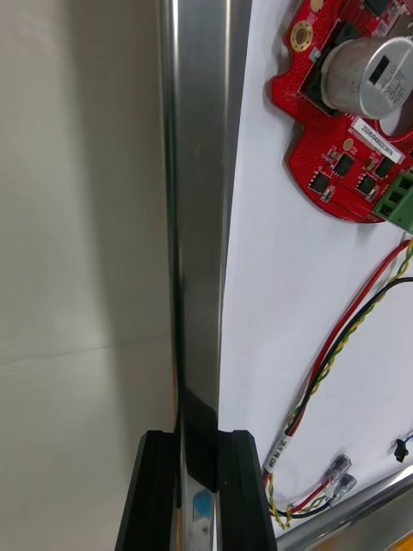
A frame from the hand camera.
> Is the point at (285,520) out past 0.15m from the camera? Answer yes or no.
yes
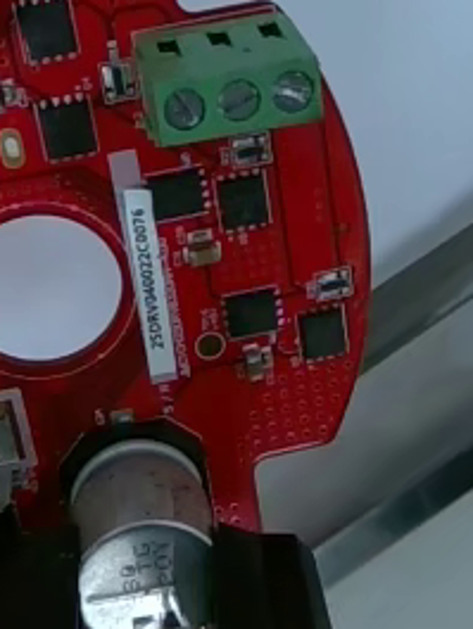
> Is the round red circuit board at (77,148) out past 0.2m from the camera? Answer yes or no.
no
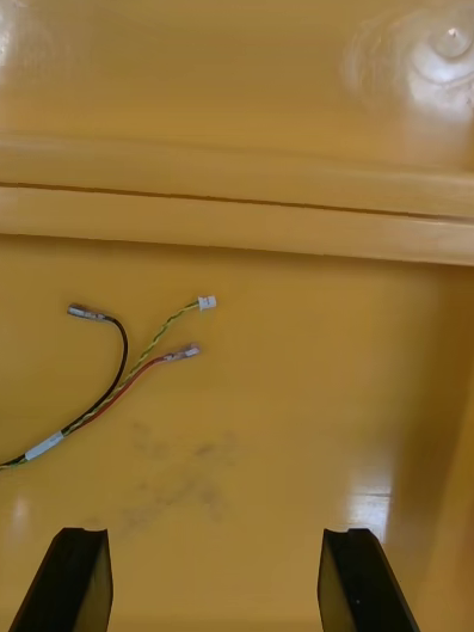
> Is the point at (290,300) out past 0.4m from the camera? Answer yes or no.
no
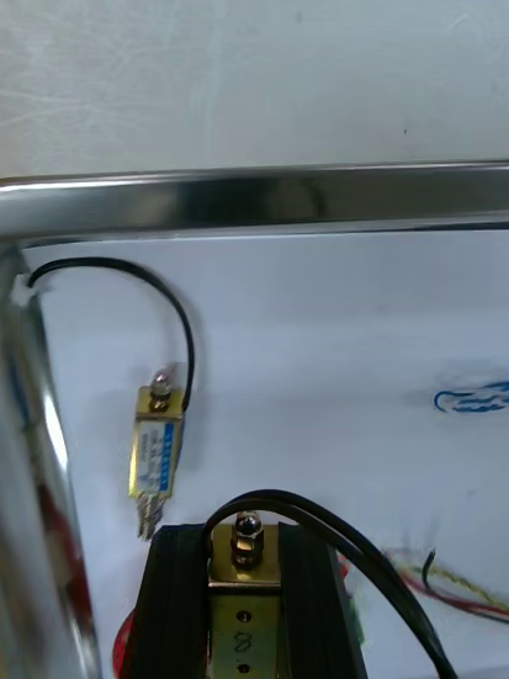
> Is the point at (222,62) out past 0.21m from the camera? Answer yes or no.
no
